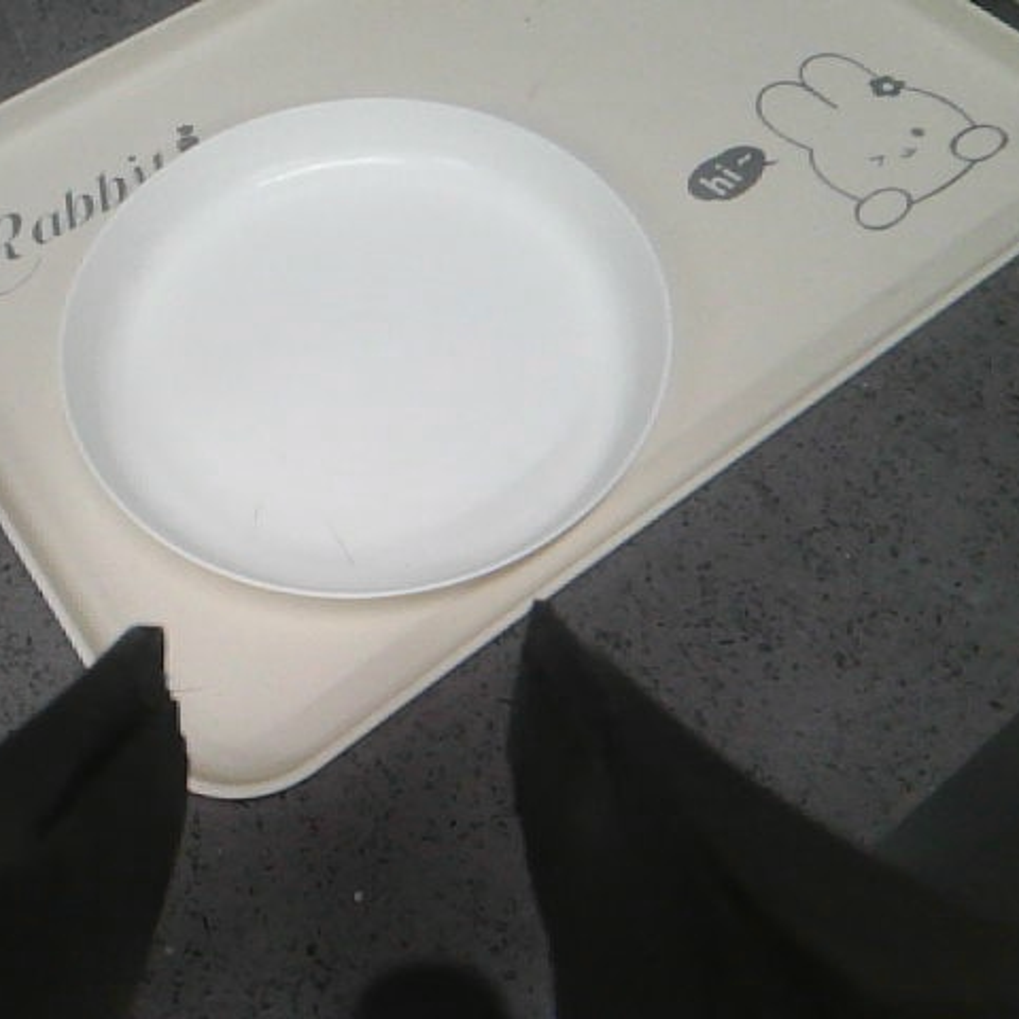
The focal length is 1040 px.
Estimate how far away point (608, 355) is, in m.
0.321
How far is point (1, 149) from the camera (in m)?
0.386
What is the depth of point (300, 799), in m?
0.265
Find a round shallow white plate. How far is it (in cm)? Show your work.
Position in the image: (366, 338)
Edge pixels: (64, 348), (669, 348)
Span in pixels = 669 - 64 = 605 px
Real span ≈ 18.2 cm
Depth = focal length × real span / span in pixels = 1040 × 18.2 / 605 = 31.3 cm
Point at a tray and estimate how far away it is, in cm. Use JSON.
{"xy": [733, 117], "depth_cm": 36.6}
